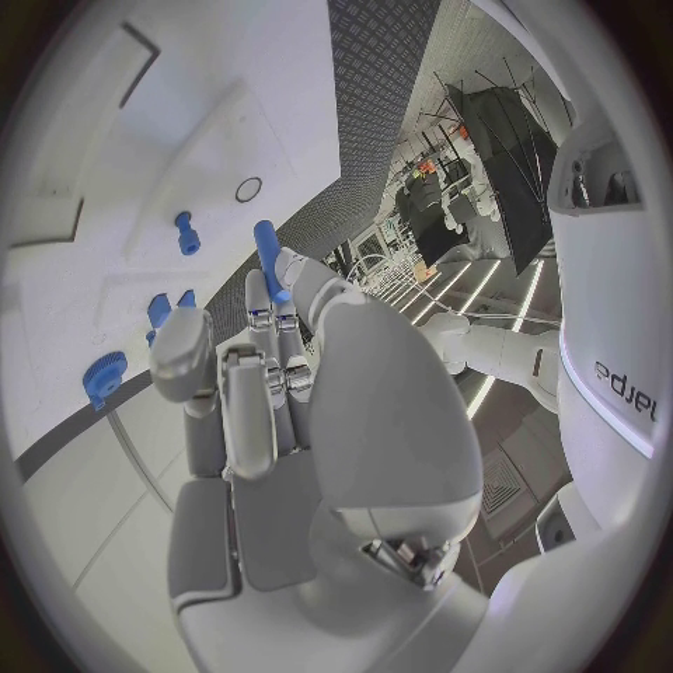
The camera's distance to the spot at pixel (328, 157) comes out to 145 mm.
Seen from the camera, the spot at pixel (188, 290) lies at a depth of 166 mm.
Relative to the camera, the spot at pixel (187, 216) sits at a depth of 92 mm.
